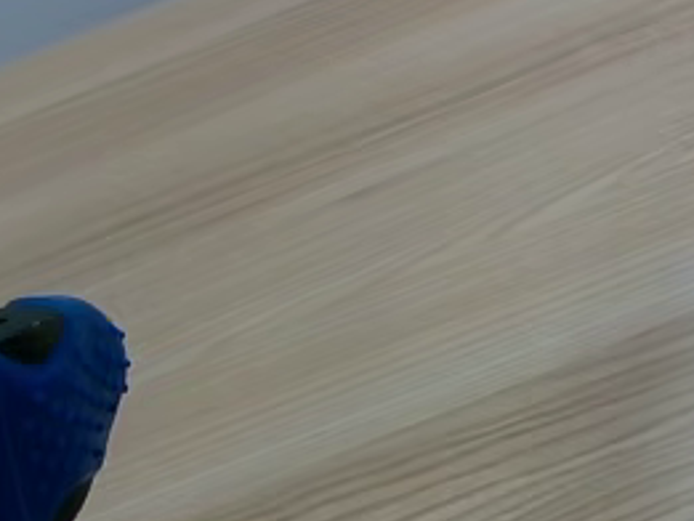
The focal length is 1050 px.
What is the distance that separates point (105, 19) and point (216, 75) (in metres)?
0.29

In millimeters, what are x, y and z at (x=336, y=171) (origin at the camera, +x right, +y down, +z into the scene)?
(-4, -42, 507)

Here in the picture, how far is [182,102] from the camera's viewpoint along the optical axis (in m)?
0.59

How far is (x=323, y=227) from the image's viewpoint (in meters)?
0.48

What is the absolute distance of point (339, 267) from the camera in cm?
46.1

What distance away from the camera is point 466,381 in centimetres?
39.5

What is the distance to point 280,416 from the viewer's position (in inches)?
16.33

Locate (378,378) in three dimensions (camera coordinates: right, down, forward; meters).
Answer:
(0.013, 0.047, 0.411)

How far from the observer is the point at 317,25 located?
1.973 feet

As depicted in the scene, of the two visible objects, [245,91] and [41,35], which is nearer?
[245,91]

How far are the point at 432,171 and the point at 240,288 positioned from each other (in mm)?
102

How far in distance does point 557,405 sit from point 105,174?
0.973 feet

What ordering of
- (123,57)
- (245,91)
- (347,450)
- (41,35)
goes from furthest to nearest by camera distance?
1. (41,35)
2. (123,57)
3. (245,91)
4. (347,450)

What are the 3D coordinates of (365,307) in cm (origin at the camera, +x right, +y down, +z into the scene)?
(0.8, 2.0, 44.0)

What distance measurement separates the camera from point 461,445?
37.7 centimetres

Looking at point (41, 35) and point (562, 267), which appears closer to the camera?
point (562, 267)

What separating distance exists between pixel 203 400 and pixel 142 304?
0.240 feet

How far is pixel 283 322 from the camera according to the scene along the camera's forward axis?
0.45m

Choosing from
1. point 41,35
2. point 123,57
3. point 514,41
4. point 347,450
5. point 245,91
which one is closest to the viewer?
point 347,450

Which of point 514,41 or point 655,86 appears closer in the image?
point 655,86

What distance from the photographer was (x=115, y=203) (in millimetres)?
547

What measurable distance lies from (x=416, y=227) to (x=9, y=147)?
10.80 inches

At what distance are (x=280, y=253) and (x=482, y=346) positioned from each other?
0.12 m
